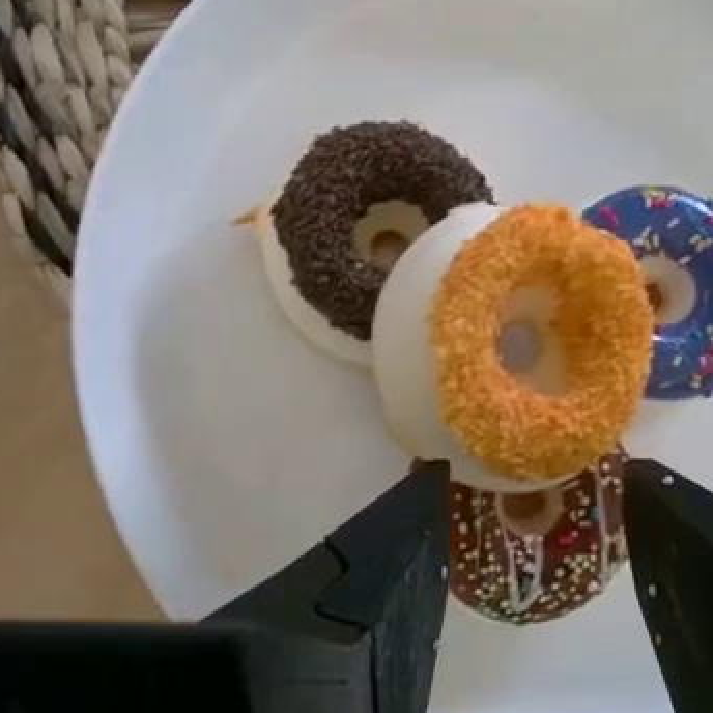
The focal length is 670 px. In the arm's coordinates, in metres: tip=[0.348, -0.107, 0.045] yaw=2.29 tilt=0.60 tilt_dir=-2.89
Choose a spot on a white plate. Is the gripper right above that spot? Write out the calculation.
White plate: pixel (204, 409)
Going straight down, the gripper lands at: (517, 488)
Offset right in the image ≈ -0.051 m
Offset up in the image ≈ 0.015 m
Image right, in the arm's axes = (cos(yaw), sin(yaw)) = (cos(2.29), sin(2.29)) = (-0.659, 0.752)
Image up, in the arm's axes = (-sin(yaw), cos(yaw)) = (-0.752, -0.659)
Move = offset right * image right + offset up * image up = -0.051 * (-0.659, 0.752) + 0.015 * (-0.752, -0.659) = (0.022, -0.048) m
Goal = tip + move = (0.348, -0.107) + (0.022, -0.048) = (0.370, -0.155) m
Distance to move = sqrt(0.022^2 + (-0.048)^2) = 0.053 m
Lined up (within 0.02 m)? 0.053 >= 0.02, so no
